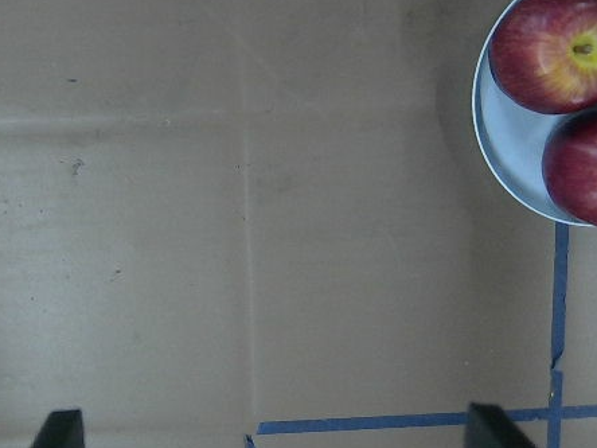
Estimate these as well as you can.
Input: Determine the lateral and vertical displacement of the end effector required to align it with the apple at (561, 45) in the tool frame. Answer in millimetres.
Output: Right by 185 millimetres, then up by 126 millimetres.
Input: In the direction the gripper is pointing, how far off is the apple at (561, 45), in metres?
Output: 0.224 metres.
